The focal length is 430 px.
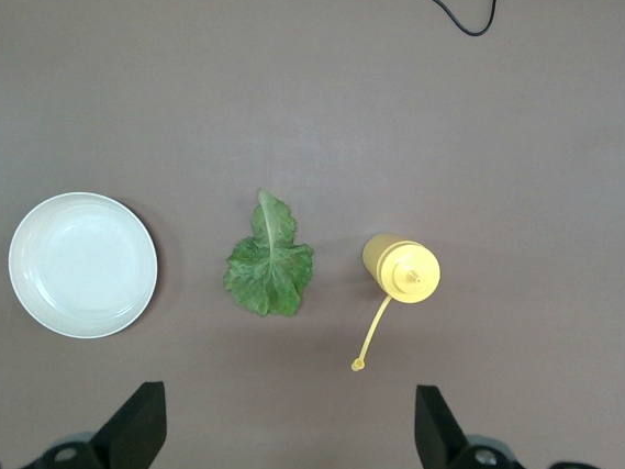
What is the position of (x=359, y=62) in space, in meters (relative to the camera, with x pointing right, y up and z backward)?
(0.065, 0.235, -0.581)

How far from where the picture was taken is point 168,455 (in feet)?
2.019

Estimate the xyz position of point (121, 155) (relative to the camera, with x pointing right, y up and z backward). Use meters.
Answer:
(-0.263, 0.109, -0.590)

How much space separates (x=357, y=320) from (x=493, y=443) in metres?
0.256

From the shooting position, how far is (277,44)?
58.0 centimetres

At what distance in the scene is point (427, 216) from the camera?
594 mm

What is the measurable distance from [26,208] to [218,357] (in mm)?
337

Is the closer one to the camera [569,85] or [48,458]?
[48,458]

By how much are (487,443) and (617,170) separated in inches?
17.06

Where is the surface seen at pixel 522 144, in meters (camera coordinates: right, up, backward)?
(0.293, 0.126, -0.587)

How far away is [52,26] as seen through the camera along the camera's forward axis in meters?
0.580

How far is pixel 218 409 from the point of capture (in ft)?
2.005

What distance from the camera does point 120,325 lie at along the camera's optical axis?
0.584m

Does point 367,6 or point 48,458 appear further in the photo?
point 367,6

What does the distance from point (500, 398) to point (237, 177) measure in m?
0.495

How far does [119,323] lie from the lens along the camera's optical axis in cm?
58.6

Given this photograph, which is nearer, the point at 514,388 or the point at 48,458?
the point at 48,458

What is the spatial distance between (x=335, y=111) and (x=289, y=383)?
390 mm

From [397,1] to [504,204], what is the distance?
12.44 inches

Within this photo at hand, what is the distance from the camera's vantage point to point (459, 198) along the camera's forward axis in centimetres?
59.2

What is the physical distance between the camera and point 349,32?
57.8cm
